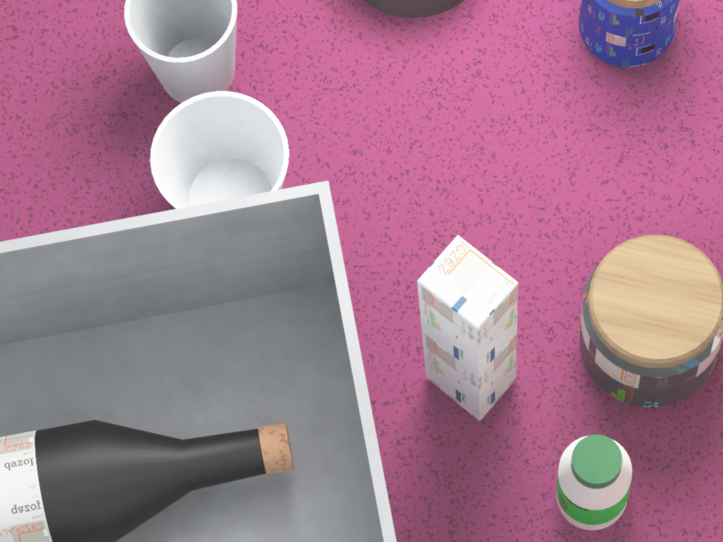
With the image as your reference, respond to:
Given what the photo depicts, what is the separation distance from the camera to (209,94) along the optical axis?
1677mm

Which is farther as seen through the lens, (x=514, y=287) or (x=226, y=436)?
(x=226, y=436)

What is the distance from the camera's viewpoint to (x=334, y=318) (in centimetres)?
170.7

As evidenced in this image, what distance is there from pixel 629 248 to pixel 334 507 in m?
0.246

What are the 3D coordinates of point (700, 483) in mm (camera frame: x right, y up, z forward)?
(211, -133, 1665)

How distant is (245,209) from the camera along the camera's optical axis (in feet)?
5.118

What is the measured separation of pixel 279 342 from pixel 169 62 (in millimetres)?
191

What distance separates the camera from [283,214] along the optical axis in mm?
1580

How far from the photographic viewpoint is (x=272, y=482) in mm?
1676

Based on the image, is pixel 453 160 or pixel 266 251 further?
pixel 453 160

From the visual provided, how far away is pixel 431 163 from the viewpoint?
174.1 cm

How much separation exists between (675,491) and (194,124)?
381 mm

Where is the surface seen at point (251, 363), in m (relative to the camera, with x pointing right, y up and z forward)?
(-0.070, -0.059, 1.701)

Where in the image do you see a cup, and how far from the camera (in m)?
(186, 39), 1.771 m

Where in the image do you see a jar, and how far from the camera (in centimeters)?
(652, 321), 160.1 centimeters

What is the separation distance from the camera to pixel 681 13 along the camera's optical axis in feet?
5.793

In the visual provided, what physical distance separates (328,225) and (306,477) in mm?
201

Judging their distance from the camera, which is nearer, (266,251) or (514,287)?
(514,287)

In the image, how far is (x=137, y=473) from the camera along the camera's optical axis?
1614 mm
